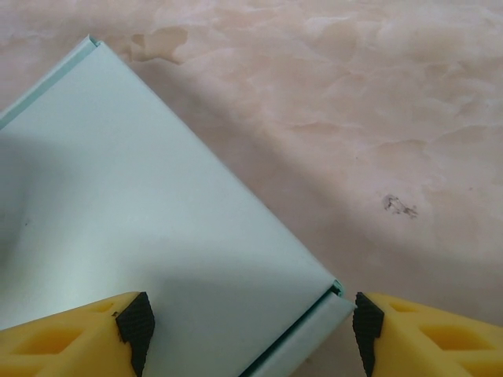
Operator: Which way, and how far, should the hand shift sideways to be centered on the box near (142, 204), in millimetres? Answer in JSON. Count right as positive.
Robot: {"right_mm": -38}
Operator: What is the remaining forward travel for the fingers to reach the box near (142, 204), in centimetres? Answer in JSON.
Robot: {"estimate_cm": 2.6}
